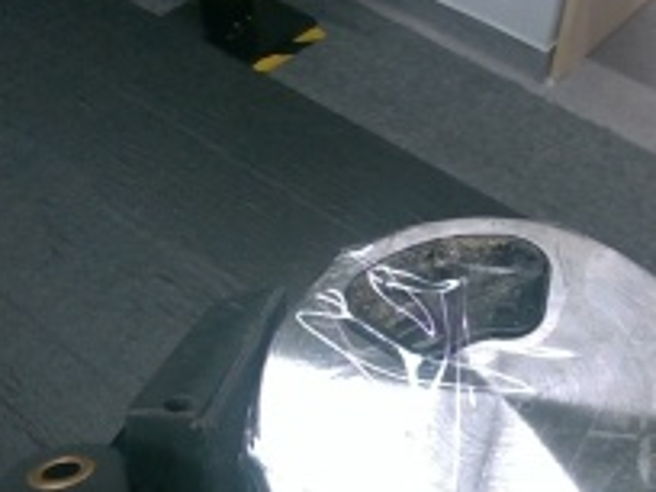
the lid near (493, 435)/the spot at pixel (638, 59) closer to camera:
the lid near (493, 435)
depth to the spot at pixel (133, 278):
33.5 cm
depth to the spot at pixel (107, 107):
41.9 cm
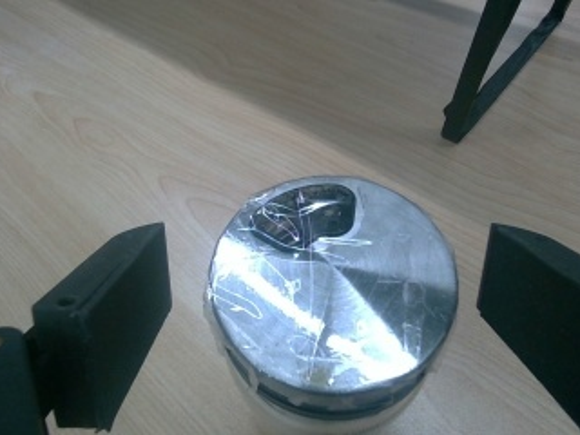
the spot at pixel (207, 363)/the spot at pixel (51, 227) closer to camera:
the spot at pixel (207, 363)
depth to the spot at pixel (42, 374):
6.9 cm
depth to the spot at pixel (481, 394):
25.7 cm
